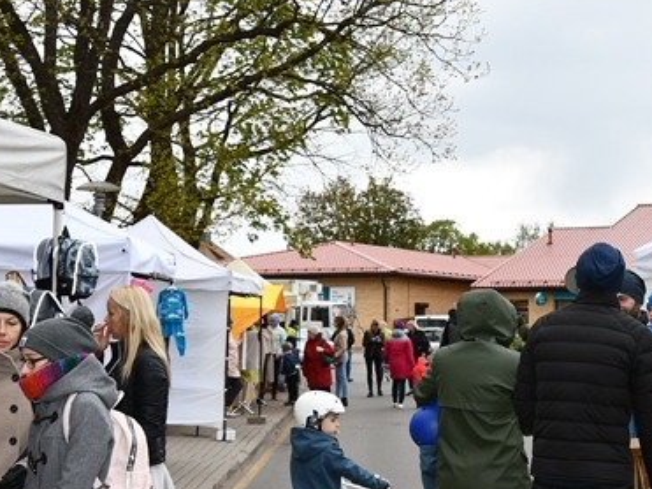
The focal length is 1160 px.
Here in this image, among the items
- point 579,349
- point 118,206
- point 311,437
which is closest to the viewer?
point 579,349

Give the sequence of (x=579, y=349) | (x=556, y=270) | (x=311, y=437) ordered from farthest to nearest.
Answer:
(x=556, y=270) > (x=311, y=437) > (x=579, y=349)

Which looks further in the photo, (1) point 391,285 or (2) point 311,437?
(1) point 391,285

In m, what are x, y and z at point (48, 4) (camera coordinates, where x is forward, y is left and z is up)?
(17.85, 4.06, 3.51)

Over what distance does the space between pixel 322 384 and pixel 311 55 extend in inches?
230

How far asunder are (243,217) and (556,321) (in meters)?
19.3

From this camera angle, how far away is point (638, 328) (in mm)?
4641

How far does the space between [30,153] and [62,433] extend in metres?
2.36

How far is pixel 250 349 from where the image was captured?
23.9m

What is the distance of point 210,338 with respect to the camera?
1775 centimetres

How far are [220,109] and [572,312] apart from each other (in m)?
17.3

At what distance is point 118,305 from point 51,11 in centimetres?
1287

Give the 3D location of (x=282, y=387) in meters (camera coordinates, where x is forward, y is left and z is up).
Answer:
(29.40, 1.09, -3.63)

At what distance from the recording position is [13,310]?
16.1 ft

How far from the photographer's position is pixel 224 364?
58.5 feet

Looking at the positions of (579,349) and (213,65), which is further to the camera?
(213,65)

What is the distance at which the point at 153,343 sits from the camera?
6.11m

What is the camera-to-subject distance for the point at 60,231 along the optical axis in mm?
7789

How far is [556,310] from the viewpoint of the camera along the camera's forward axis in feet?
15.6

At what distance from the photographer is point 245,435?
1920cm

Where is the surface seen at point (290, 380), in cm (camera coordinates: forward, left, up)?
(2792, 82, -328)

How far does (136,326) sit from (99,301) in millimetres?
9020

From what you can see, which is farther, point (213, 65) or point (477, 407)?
point (213, 65)
